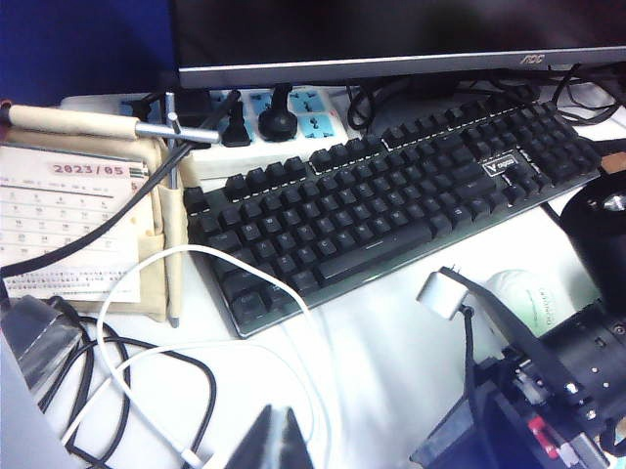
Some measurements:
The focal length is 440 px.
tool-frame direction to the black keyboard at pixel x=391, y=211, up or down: Down.
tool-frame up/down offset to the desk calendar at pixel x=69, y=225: 5.6 centimeters down.
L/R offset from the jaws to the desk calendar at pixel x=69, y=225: 15.7 centimeters left.
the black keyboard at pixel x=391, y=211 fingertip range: 32.6 centimeters.
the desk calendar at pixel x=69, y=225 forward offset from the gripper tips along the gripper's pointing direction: 19.3 centimeters.
